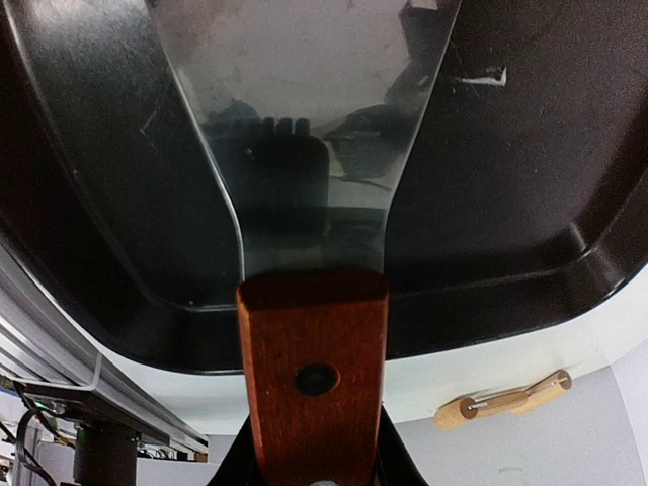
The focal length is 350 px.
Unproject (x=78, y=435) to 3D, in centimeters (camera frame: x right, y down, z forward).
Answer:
(-21.5, 17.4, 23.0)

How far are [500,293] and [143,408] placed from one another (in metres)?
0.296

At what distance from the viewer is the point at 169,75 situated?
0.216 feet

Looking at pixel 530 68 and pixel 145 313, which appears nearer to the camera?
pixel 530 68

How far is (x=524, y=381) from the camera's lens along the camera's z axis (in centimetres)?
35.2

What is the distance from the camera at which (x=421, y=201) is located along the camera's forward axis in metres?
0.105

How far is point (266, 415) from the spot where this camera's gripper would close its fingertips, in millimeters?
39

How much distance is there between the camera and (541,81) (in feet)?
0.240

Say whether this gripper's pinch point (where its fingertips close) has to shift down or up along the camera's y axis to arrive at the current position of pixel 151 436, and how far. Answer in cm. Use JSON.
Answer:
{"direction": "down", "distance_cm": 15.0}

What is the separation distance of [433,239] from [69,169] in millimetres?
121

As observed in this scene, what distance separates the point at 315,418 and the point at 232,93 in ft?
0.220

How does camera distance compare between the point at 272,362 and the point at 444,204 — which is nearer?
the point at 272,362

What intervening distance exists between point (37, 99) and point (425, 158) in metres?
0.105

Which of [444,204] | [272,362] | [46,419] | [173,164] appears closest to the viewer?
[272,362]

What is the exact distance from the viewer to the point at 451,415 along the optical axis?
0.335 meters

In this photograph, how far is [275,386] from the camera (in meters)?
0.060

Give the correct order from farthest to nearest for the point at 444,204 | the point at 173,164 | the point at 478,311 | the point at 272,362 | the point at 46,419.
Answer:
the point at 46,419 → the point at 478,311 → the point at 444,204 → the point at 173,164 → the point at 272,362

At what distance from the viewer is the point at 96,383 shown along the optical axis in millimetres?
197

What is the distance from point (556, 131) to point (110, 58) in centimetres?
12.2

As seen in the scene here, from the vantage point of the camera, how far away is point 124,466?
0.236 m

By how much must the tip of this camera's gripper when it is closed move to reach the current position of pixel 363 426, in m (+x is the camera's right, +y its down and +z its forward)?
(0.010, -0.015, -0.030)

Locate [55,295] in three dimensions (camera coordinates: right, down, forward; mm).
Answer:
(-82, 16, 87)

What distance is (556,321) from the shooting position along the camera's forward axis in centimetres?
13.4

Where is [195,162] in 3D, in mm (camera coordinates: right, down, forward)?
(-32, -21, 86)

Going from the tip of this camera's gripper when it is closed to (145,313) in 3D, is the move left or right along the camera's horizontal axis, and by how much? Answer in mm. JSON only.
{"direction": "left", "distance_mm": 65}

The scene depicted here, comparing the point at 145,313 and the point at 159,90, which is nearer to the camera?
the point at 159,90

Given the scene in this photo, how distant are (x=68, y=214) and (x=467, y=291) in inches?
5.98
